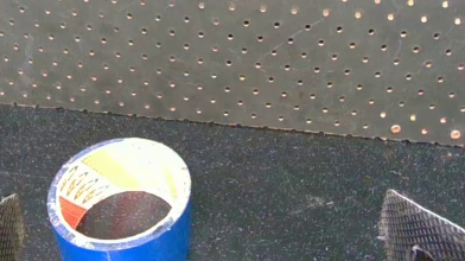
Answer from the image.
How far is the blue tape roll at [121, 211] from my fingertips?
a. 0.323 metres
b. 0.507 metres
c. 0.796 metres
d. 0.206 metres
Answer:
d
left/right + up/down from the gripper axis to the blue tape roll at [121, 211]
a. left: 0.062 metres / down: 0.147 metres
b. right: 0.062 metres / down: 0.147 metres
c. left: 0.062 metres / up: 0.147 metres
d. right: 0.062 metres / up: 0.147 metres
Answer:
a
